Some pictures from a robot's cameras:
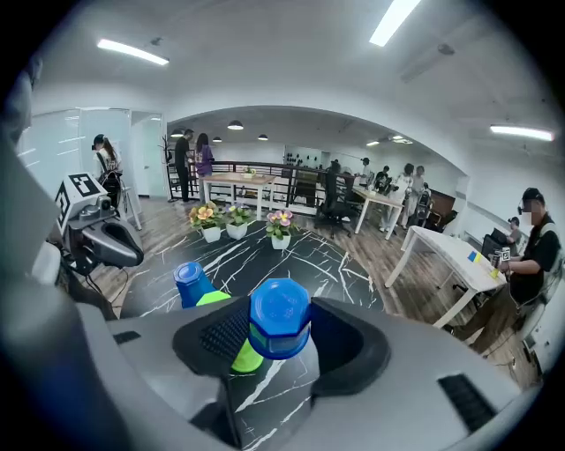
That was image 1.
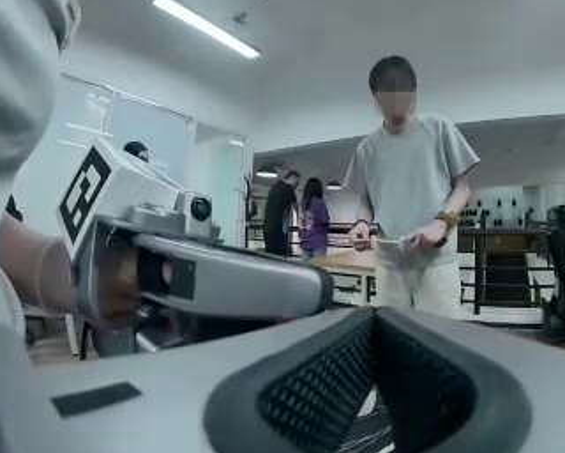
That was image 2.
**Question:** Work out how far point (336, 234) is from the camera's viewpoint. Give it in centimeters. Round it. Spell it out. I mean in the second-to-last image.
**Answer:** two hundred eighteen centimetres

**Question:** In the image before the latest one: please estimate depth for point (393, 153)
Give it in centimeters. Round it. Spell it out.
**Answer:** three hundred forty-six centimetres

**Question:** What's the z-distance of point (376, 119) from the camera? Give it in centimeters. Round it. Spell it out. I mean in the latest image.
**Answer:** two hundred sixty-eight centimetres

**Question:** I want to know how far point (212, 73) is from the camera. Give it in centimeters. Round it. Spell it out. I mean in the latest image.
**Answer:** three hundred fifty-six centimetres

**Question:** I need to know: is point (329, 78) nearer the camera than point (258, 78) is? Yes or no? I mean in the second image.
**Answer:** yes

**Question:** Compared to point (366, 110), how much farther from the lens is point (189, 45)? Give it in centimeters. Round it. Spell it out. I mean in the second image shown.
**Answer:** forty-seven centimetres

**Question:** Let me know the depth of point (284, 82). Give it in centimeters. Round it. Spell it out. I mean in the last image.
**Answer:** three hundred forty-six centimetres

